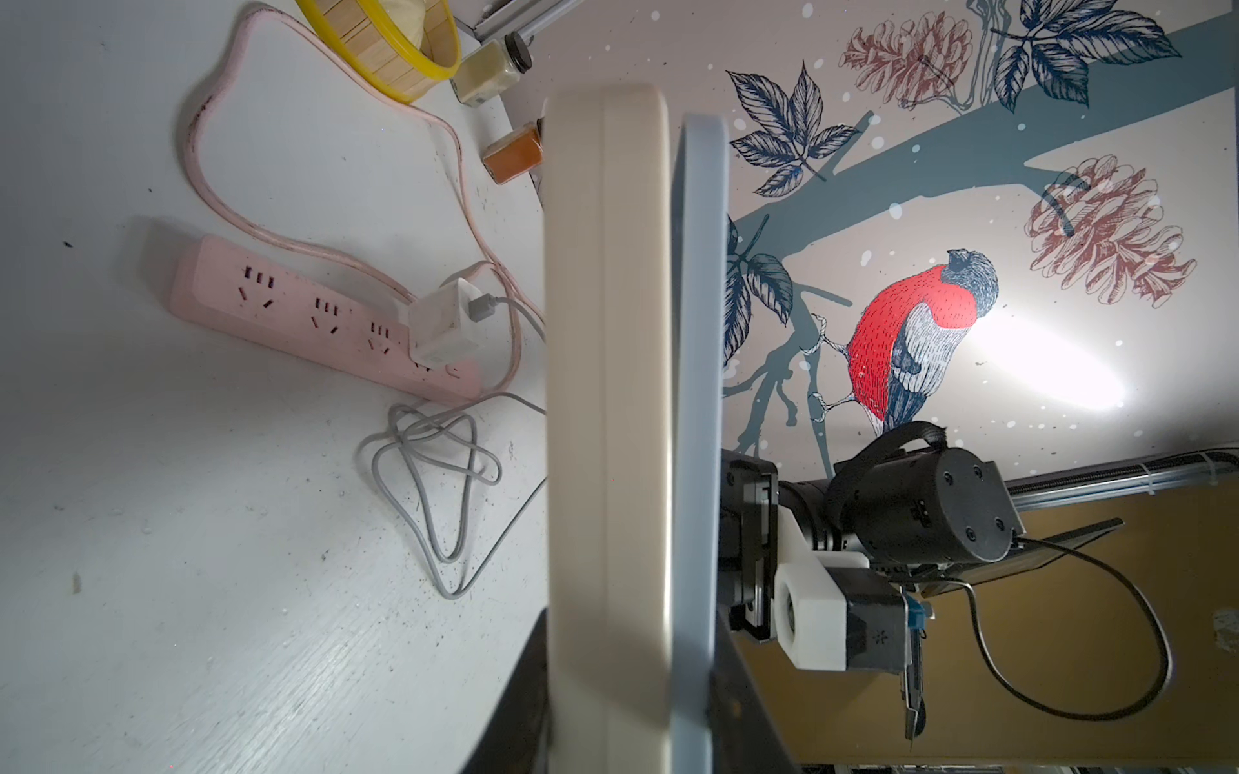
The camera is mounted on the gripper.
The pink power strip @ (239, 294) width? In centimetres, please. 4.9 centimeters
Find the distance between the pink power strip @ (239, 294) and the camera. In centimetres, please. 25.4 centimeters
